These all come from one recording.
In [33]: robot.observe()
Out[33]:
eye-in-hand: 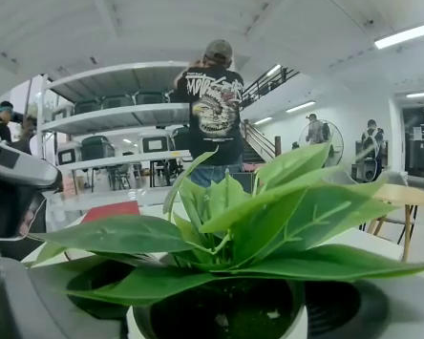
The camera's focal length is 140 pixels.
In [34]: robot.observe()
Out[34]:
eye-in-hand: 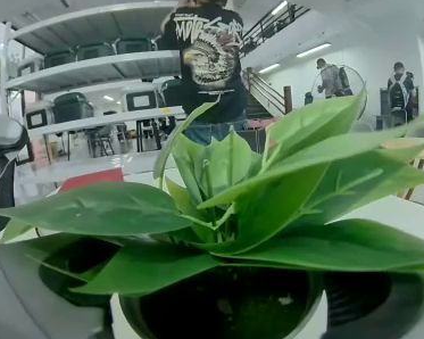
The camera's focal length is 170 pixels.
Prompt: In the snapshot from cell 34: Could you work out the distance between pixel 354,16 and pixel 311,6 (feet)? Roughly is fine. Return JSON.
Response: {"result_ft": 4}

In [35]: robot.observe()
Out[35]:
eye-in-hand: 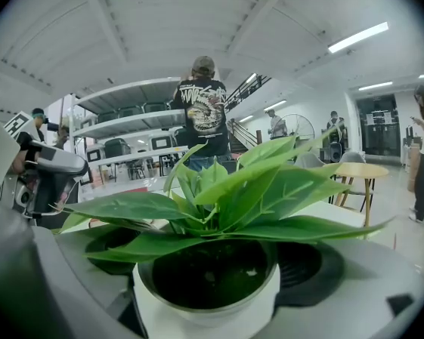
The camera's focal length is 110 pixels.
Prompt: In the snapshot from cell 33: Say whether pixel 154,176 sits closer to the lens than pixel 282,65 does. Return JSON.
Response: {"result": false}

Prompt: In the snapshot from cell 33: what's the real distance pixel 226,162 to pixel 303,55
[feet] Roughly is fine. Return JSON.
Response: {"result_ft": 10}

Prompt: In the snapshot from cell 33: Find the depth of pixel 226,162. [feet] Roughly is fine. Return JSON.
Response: {"result_ft": 3}

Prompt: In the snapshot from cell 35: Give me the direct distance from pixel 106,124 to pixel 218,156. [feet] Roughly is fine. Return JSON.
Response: {"result_ft": 4}

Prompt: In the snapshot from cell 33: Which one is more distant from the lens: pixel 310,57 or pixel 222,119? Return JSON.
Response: {"result": "pixel 310,57"}

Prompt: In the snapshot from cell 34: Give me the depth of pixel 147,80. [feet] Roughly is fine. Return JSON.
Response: {"result_ft": 5}

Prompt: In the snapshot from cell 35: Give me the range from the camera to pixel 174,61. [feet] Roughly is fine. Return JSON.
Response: {"result_ft": 5}

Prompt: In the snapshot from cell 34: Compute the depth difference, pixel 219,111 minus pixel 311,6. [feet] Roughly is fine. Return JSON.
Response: {"result_ft": -3}

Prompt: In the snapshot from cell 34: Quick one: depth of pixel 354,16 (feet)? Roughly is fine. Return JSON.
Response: {"result_ft": 6}

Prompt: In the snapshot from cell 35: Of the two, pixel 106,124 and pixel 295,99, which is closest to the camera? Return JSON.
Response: {"result": "pixel 106,124"}

